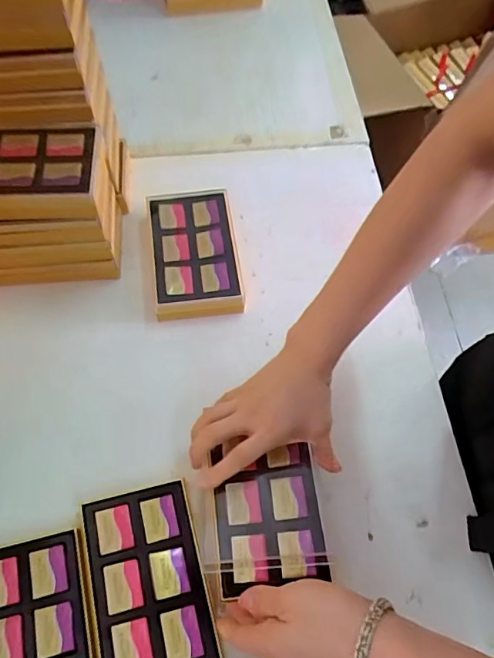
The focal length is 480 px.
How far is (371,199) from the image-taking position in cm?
69.3

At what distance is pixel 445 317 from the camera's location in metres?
1.48

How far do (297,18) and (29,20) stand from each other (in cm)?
59.7

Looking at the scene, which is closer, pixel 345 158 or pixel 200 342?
pixel 200 342

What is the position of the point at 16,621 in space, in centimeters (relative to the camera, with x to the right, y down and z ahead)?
(-20.0, 25.3, 38.0)

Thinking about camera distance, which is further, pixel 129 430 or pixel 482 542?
pixel 129 430

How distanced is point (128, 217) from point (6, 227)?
0.572 ft

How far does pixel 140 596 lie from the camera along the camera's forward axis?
1.297 feet

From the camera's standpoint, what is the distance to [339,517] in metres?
0.47

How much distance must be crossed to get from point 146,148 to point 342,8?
1.28m

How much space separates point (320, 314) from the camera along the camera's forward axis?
0.43m

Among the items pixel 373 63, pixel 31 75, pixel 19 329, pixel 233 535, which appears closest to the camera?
pixel 233 535

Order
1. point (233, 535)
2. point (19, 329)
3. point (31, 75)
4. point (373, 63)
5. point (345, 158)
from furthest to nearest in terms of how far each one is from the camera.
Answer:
point (373, 63) > point (345, 158) > point (19, 329) > point (31, 75) > point (233, 535)

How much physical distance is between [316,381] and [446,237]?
5.97 inches

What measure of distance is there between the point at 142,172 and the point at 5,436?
41.7 cm

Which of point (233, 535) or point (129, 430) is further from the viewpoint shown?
point (129, 430)

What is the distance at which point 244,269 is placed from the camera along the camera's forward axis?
0.61 metres

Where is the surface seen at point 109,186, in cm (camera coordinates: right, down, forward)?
(-17.0, -17.4, 59.7)

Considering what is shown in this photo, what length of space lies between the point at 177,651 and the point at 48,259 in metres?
0.44

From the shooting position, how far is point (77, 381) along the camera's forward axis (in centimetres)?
55.1

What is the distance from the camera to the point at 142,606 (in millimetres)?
391

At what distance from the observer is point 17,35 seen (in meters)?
0.48

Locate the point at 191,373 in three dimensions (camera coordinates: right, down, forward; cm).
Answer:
(-6.6, 5.3, 55.7)
